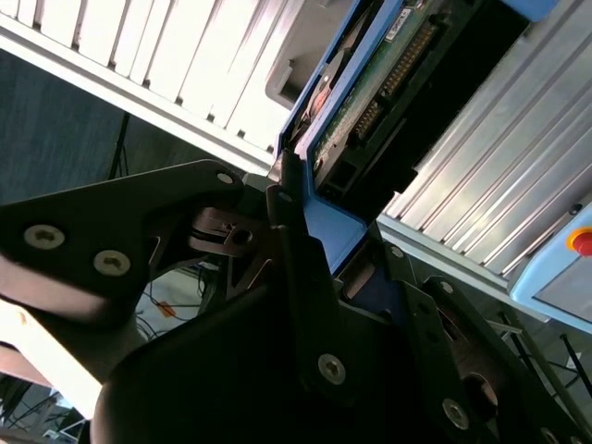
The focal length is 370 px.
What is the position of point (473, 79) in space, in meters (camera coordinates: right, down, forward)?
(0.054, -0.043, 0.110)

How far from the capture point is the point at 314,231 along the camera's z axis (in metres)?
0.14

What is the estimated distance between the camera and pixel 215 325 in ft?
0.23

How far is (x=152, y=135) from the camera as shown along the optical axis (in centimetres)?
126.3

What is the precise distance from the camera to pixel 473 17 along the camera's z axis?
0.10m

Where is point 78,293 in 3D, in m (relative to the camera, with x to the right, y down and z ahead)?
(-0.038, 0.013, 0.064)

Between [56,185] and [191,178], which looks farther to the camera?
[56,185]

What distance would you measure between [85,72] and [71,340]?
0.44m

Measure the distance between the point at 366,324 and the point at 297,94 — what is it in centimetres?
34.7

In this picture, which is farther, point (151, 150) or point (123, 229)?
point (151, 150)

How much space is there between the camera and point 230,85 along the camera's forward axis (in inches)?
16.26

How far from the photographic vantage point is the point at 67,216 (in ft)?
0.24

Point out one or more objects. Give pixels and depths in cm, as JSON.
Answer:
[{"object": "disk", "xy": [356, 105], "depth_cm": 13.2}]

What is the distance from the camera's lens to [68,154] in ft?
4.29

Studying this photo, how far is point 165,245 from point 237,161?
37.1 cm

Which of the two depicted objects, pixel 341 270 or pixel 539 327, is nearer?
pixel 341 270

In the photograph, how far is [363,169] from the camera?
12.8 cm

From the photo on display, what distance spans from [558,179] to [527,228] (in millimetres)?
75
